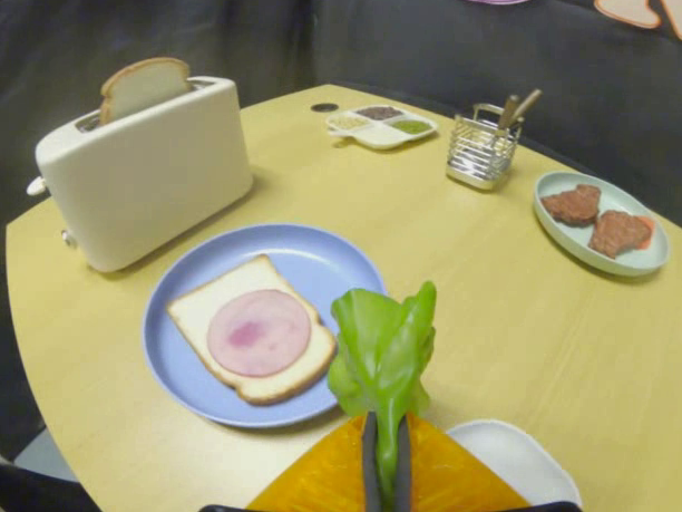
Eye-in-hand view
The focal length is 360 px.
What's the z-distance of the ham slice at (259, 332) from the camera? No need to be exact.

10 inches.

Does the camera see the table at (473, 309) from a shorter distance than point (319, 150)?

Yes.

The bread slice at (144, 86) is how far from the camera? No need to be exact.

11 inches.

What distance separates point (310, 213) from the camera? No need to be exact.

17 inches.

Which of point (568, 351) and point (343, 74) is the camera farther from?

Point (343, 74).

